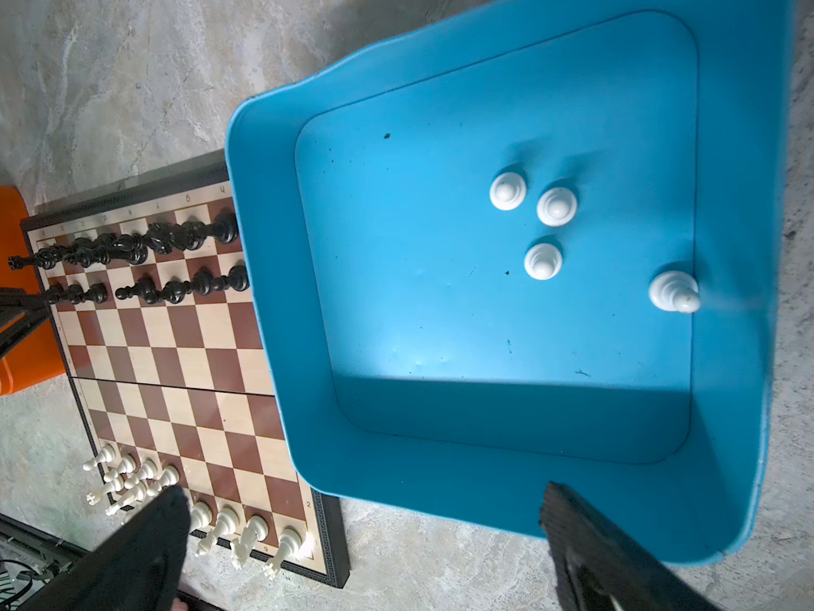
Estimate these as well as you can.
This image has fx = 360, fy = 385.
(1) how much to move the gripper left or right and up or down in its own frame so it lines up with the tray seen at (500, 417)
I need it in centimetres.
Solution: Right by 7.7 cm, down by 5.4 cm
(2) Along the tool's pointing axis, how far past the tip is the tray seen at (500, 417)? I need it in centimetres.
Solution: ~8.6 cm
